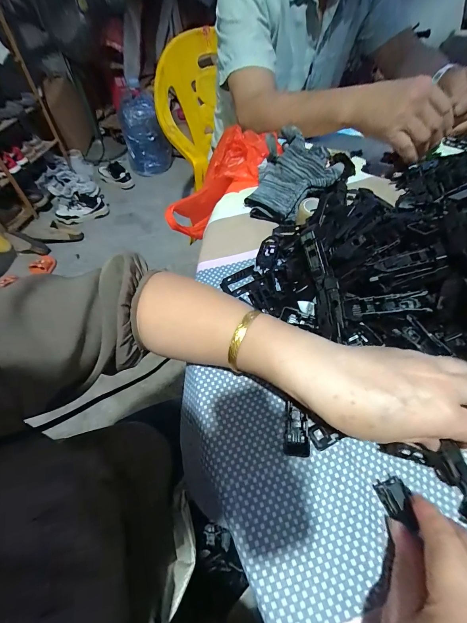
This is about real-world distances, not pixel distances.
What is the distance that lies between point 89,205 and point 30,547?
76.75 inches

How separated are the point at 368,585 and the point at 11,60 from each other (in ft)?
8.201

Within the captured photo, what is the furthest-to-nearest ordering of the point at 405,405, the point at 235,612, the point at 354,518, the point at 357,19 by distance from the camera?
the point at 357,19 → the point at 235,612 → the point at 354,518 → the point at 405,405

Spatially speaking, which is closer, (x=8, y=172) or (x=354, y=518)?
(x=354, y=518)

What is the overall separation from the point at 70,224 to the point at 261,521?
6.574 ft

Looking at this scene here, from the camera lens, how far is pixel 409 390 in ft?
0.572

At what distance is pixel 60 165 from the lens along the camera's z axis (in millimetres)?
1935

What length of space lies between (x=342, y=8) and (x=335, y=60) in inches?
3.99

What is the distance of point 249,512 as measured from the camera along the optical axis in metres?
0.203

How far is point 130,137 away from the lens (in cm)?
204.5

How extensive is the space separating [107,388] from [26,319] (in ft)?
3.249

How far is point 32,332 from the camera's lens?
211 millimetres

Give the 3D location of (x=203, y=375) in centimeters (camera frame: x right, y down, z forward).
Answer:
(-2.8, 6.0, 26.9)

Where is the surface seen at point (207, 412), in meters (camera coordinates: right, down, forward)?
(-0.022, 0.087, 0.247)

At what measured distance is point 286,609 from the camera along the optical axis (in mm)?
176

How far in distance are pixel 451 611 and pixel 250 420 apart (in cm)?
14.7

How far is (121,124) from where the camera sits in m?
2.142

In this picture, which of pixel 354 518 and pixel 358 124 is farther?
pixel 358 124

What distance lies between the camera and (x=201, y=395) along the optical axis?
0.846 ft

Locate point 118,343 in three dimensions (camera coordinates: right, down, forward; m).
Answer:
(-0.100, 0.028, 0.252)

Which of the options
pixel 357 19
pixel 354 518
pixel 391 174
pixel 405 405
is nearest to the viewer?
pixel 405 405

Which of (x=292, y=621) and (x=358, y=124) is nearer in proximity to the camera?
(x=292, y=621)

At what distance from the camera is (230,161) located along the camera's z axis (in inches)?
19.54
